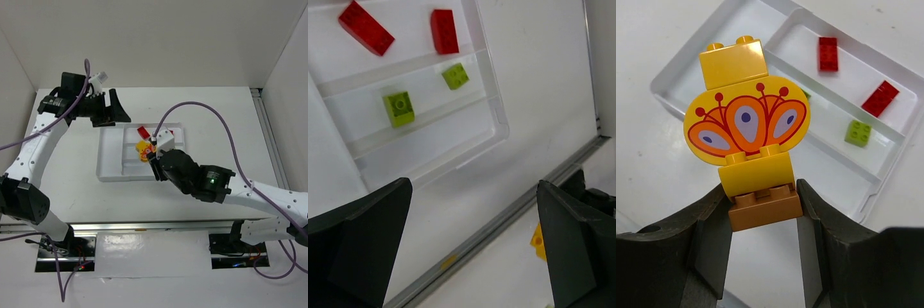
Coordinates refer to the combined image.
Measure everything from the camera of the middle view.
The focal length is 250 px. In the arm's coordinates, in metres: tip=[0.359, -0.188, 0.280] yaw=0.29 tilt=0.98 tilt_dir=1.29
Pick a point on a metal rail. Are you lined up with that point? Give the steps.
Metal rail: at (488, 228)
Spot straight below the gripper: (362, 151)
Gap right in the picture ≈ 0.243 m
Gap up in the picture ≈ -0.178 m
Picture right, in the arm's axes = (cos(yaw), sin(yaw)) = (cos(0.29), sin(0.29)) = (0.958, 0.286)
Picture up, in the arm's axes = (-sin(yaw), cos(yaw)) = (-0.286, 0.958)
Move = gap right * picture right + gap up * picture up = 0.243 * (0.958, 0.286) + (-0.178) * (-0.286, 0.958) = (0.284, -0.101) m
New position = tip + move = (0.359, -0.188) + (0.284, -0.101) = (0.643, -0.289) m
Distance to move = sqrt(0.284^2 + (-0.101)^2) = 0.301 m
Lined up (within 0.02 m)? 0.301 >= 0.02, so no
